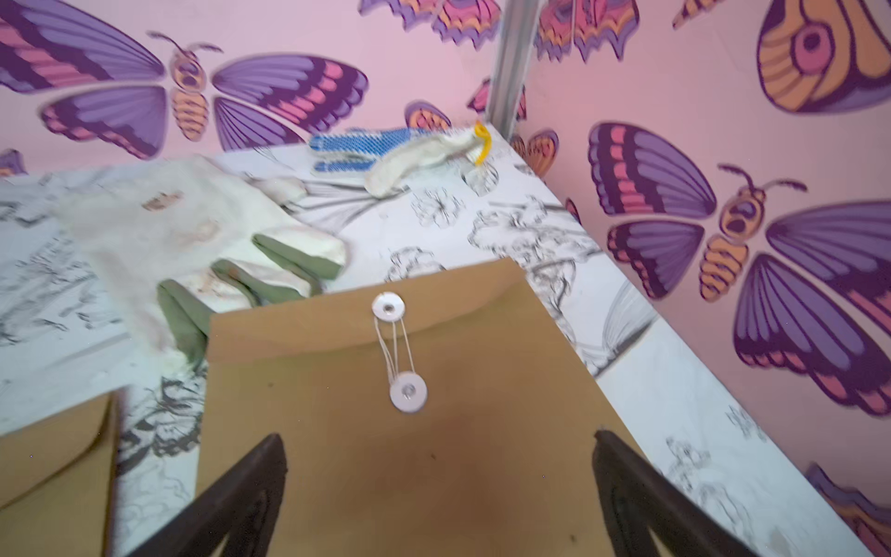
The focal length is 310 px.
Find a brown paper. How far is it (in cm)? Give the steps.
Pixel: (468, 476)
Edge pixels: (205, 408), (612, 408)
Span in the image = 612 − 205 = 407 px
Real span ≈ 25.6 cm
Depth = focal length × real span ÷ span in the image = 310 × 25.6 ÷ 407 = 19.5 cm
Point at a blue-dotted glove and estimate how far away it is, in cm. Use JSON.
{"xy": [351, 152], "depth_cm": 37.4}
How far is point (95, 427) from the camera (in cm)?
18.0
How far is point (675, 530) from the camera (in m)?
0.064
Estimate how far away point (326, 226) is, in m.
0.308
